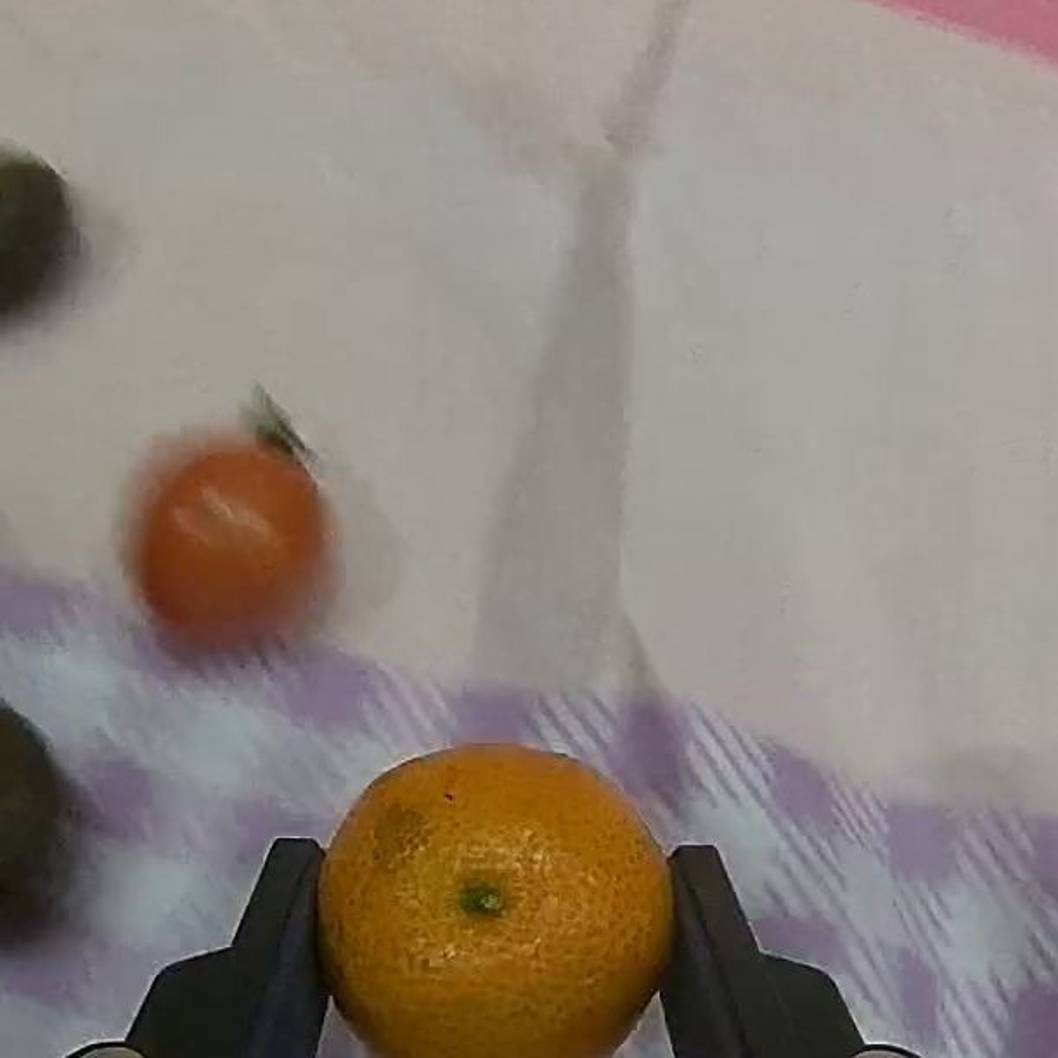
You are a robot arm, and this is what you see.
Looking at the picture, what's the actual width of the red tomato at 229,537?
Approximately 3.1 cm.

